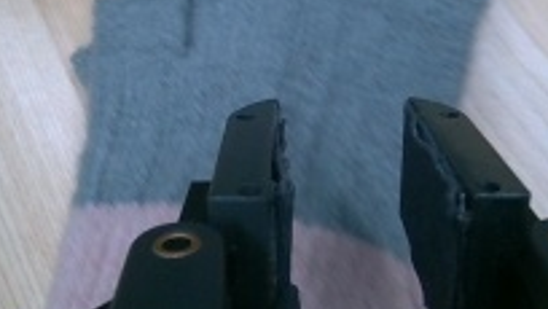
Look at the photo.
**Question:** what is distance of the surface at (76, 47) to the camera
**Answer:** 185 millimetres

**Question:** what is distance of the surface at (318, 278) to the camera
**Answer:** 145 millimetres

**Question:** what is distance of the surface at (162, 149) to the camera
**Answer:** 156 millimetres

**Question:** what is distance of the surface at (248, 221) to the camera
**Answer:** 76 millimetres

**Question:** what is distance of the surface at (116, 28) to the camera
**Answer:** 172 millimetres

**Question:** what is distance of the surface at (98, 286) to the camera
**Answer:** 143 millimetres

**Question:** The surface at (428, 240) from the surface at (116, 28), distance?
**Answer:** 120 millimetres

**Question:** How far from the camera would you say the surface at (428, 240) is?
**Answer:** 88 millimetres

